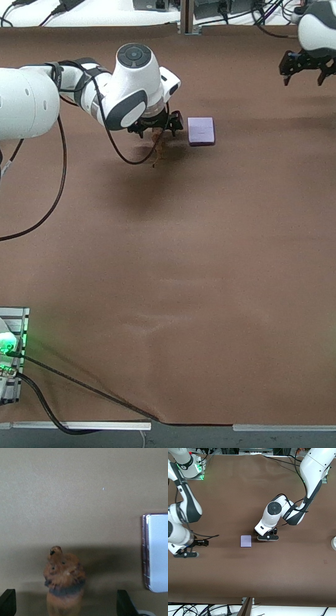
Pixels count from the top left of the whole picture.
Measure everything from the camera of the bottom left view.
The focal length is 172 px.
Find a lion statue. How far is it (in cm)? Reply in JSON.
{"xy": [63, 587], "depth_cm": 13.0}
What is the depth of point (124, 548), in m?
0.197
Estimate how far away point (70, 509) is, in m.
0.191
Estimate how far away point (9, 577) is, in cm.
18.7
